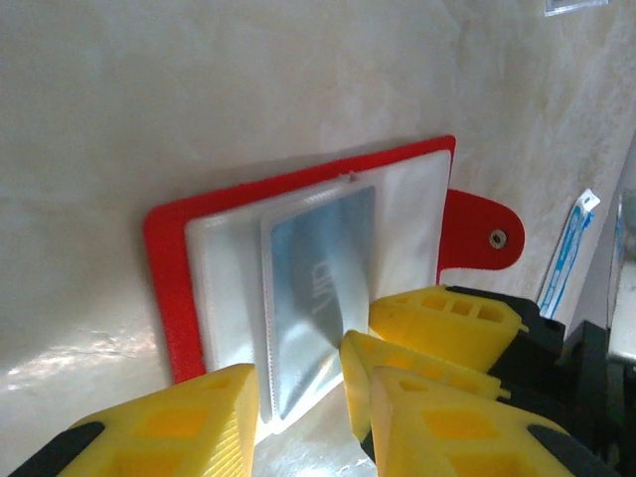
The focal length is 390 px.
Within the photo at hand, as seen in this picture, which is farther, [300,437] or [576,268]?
[576,268]

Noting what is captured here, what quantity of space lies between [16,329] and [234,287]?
0.177 feet

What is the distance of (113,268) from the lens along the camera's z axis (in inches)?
4.01

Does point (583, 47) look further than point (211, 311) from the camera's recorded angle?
Yes

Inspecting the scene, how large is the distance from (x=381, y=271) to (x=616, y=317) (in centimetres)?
8.4

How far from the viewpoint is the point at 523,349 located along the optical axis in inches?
5.88

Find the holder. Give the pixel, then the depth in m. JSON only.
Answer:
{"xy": [164, 287], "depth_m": 0.108}

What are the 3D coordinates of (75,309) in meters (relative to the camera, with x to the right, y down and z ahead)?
(-0.060, 0.017, 0.098)

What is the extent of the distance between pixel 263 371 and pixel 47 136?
96mm

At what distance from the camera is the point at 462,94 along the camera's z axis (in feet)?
0.648

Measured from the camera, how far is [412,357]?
14.4cm

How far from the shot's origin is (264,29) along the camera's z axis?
0.113 m

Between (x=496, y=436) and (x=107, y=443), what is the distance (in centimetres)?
6.0

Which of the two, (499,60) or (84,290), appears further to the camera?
(499,60)

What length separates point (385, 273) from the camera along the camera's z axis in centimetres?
17.6

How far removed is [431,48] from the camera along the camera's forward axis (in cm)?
17.0

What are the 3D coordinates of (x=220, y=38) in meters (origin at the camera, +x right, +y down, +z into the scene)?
(-0.025, -0.055, 0.105)

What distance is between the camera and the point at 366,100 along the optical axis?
5.92 inches

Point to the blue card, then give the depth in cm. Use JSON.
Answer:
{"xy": [318, 268], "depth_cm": 14.1}
